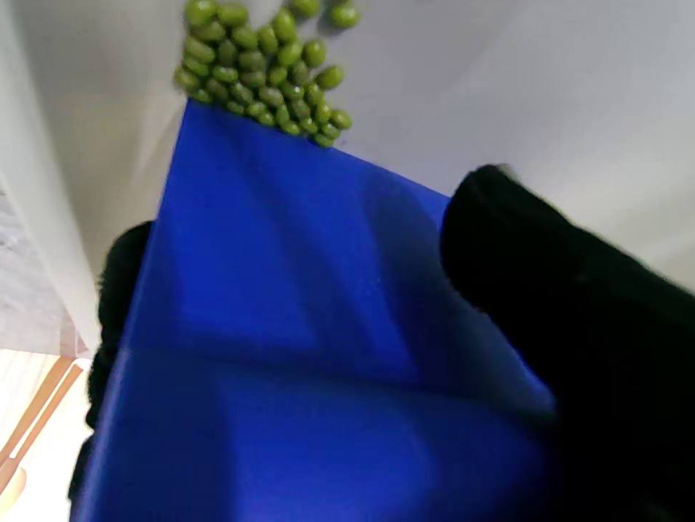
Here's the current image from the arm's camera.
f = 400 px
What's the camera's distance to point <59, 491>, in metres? approximately 0.33m
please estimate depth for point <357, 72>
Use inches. approximately 4in
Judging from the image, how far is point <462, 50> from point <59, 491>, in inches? approximately 17in
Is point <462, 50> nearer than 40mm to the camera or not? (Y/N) N
